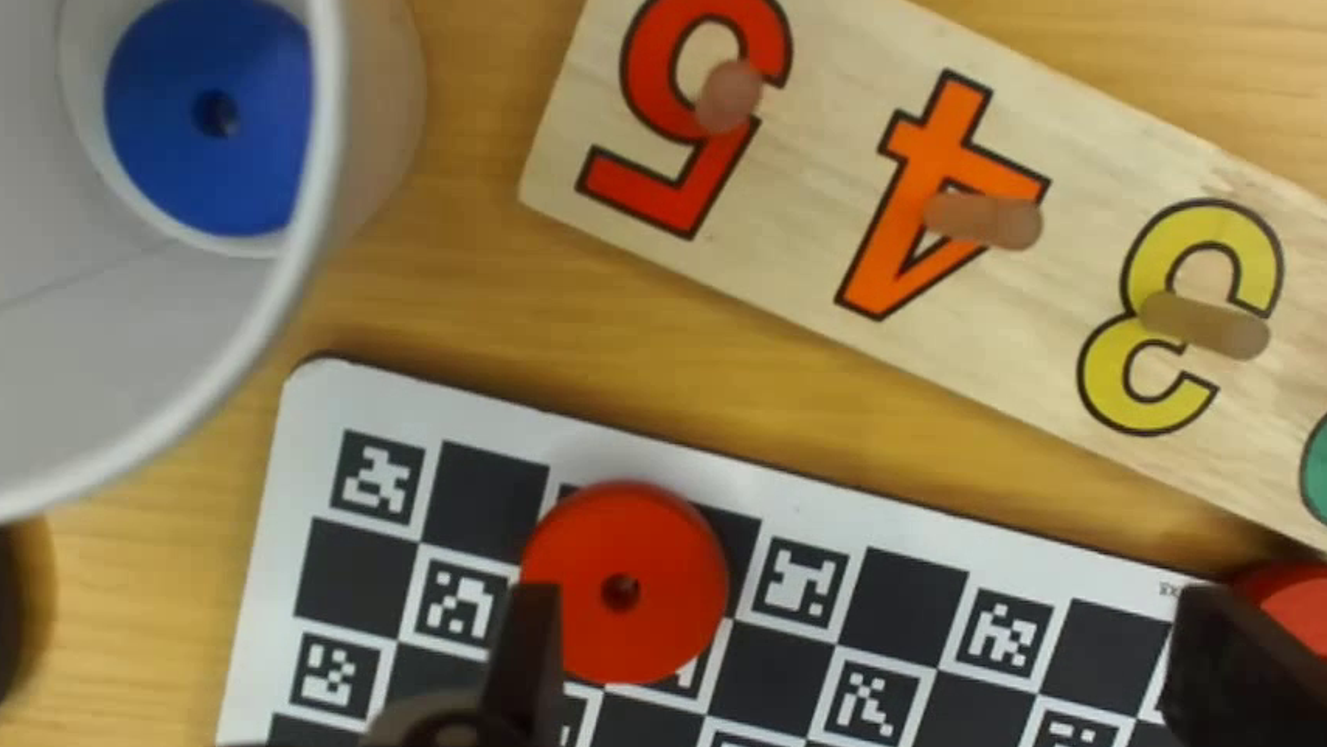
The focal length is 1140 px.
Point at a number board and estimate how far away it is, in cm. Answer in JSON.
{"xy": [1068, 264], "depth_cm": 19.1}
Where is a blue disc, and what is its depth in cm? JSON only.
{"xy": [176, 118], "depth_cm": 18.2}
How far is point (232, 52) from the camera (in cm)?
17.9
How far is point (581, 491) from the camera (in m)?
0.205
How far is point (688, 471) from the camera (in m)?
0.208
